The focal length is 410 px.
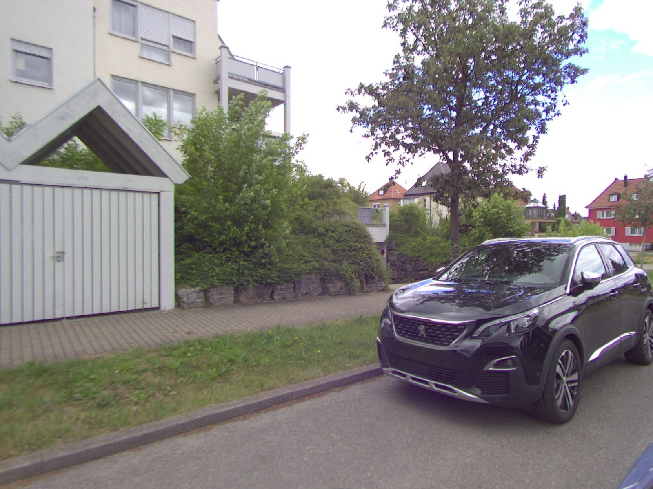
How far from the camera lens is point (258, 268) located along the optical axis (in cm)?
884

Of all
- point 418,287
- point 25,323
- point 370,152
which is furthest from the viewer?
point 370,152

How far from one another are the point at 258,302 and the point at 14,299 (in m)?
4.07

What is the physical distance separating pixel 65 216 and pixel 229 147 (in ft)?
11.1

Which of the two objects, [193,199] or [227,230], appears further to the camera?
[193,199]

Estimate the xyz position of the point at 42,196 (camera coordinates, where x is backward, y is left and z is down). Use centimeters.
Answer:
(-648, 442, -73)

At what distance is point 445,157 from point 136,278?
21.0 ft

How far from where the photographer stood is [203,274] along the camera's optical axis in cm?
832

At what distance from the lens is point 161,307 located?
7.58 m

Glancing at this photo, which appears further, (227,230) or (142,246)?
(227,230)

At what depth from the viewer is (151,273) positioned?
24.5 feet

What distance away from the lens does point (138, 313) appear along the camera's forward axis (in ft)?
23.5

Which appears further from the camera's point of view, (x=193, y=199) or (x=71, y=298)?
(x=193, y=199)

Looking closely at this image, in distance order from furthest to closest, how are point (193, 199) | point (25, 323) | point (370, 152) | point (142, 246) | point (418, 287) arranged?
point (193, 199)
point (370, 152)
point (142, 246)
point (25, 323)
point (418, 287)

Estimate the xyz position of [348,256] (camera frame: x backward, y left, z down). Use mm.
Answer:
(-10923, -597, 305)

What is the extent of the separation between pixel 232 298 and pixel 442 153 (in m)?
5.25

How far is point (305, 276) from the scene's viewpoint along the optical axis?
9.63 meters

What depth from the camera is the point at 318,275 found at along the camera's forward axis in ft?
32.5

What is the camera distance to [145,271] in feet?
24.4

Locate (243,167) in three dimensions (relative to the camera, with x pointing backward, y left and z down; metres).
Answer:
(-9.03, 1.84, -1.64)

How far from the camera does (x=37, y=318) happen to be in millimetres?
6442

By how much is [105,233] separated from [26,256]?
1.12m

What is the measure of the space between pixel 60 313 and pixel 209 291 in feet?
8.11
